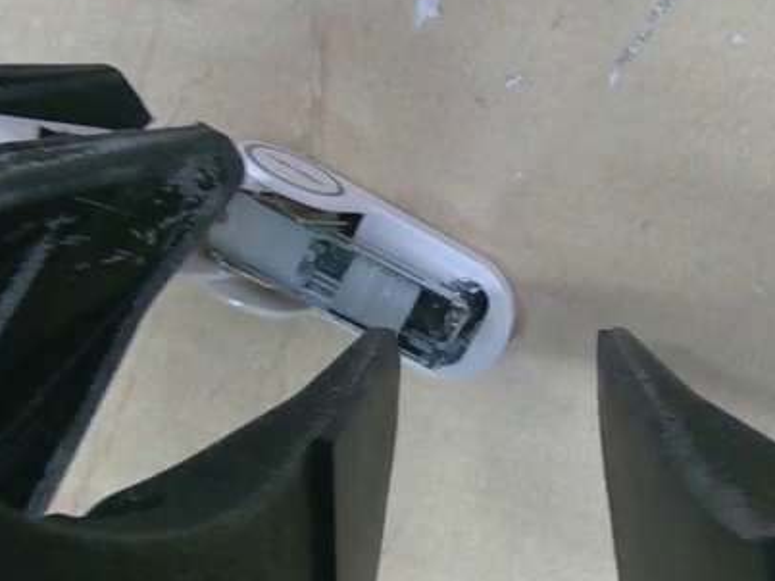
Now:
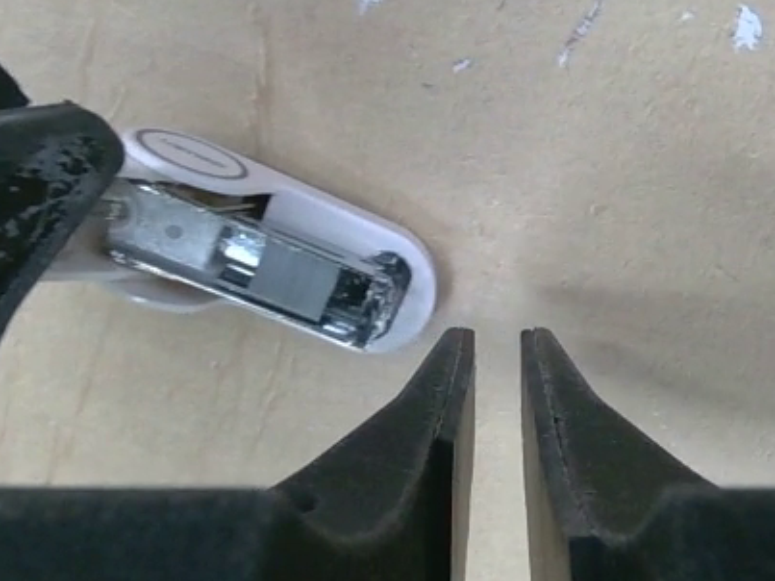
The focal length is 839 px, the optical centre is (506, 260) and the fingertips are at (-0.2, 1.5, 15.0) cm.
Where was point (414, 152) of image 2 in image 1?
[464, 164]
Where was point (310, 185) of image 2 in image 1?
[393, 206]
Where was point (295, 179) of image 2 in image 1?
[380, 199]
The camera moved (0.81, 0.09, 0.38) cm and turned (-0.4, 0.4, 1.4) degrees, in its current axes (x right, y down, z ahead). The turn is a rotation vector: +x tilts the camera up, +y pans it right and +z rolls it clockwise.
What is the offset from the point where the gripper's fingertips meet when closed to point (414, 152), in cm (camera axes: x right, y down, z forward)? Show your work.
Match in image 1: (464, 164)
Lens distortion: small
With the camera's turn undone = (464, 164) rotated by (0.4, -0.4, -1.4) degrees = (456, 159)
Disparity in x = 456 - 414 = 42 px
Pixels from centre = 456 - 506 = -50 px
Depth = (focal length × move right - pixels from centre × move ahead) / disparity = (839 × 0.81 - (-50) × 0.38) / 42 = (679.59 - (-19)) / 42 = 698.59 / 42 = 16.6 cm
Right of the camera = (x - centre x) × depth / focal length = (414 - 506) × 16.6 / 839 = -1.8 cm
Down from the camera = (y - centre y) × depth / focal length = (152 - 260) × 16.6 / 839 = -2.1 cm
Offset = (right, down, depth) - fingertips = (-1.8, -2.1, 16.6) - (-0.2, 1.5, 15.0) = (-1.6, -3.6, 1.6) cm
Between the fingers? no
